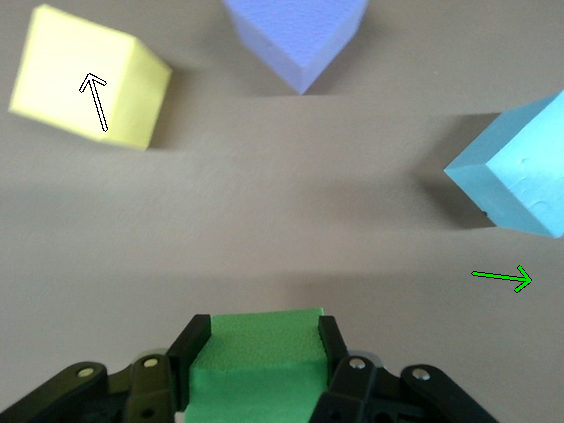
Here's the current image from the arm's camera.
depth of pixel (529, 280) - 260 millimeters
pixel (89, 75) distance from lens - 201 millimeters
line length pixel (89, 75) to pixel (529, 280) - 337 millimeters
